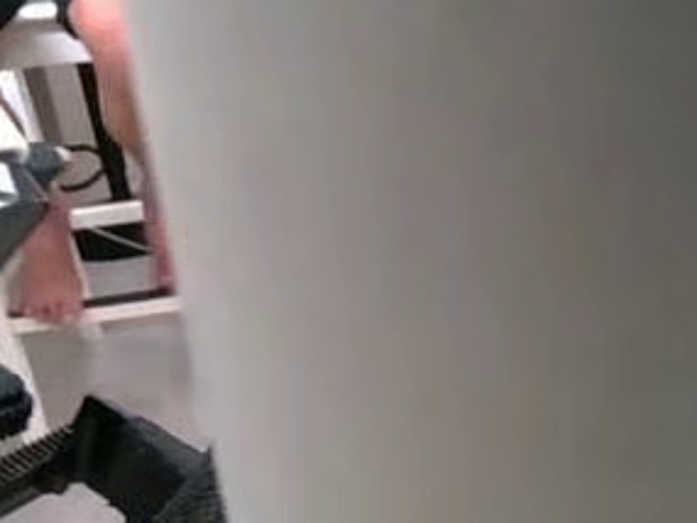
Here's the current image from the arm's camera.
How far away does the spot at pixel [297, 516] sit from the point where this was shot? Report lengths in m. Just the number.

0.061

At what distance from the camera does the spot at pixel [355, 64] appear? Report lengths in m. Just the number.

0.046

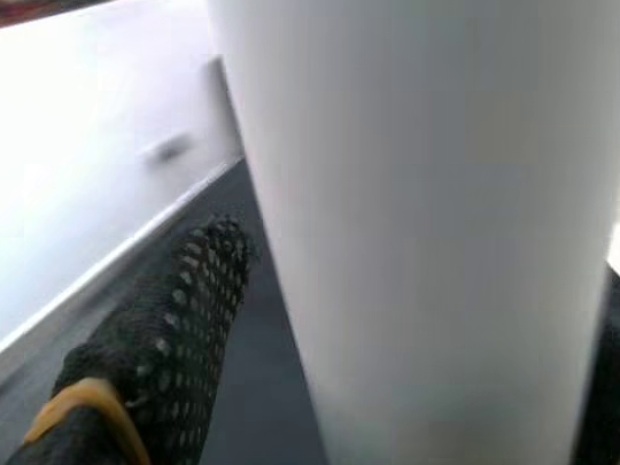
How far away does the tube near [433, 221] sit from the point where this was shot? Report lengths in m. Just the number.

0.043

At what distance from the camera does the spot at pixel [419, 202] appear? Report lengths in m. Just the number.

0.043

